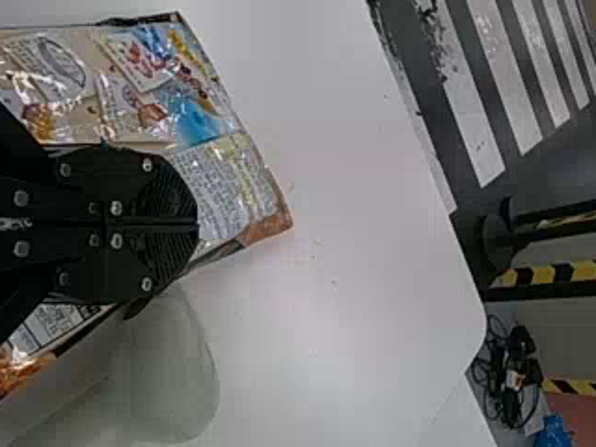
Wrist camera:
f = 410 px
Is pixel column 483, row 194 nearer the camera than pixel column 425, row 198, or is it the reverse?
=> Pixel column 425, row 198 is closer to the camera.
What is the direct line distance between pixel column 397, row 237 and pixel column 325, row 177?
=> Around 0.11 metres, point to point.
Can you estimate how far pixel column 576, row 274 is from pixel column 451, row 121?
=> It comes to 0.97 metres.
